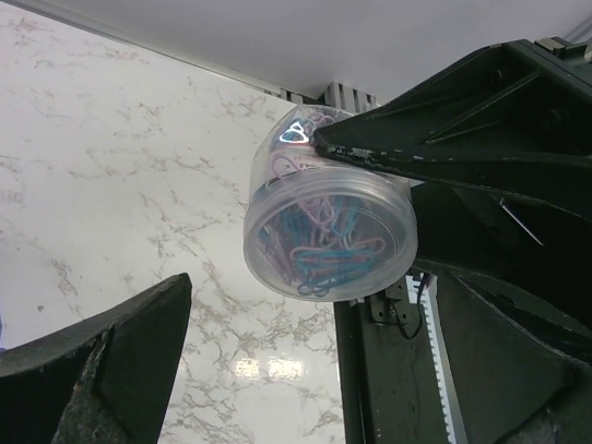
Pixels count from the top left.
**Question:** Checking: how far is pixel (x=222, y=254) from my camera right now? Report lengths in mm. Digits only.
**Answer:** 489

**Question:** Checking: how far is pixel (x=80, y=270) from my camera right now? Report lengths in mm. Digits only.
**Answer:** 411

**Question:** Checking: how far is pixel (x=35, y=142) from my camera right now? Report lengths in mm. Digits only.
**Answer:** 442

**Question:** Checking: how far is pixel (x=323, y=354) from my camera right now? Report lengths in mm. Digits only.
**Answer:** 497

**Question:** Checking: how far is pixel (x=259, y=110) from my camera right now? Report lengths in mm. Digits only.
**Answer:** 614

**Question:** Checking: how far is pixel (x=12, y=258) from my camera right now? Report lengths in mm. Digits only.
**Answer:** 388

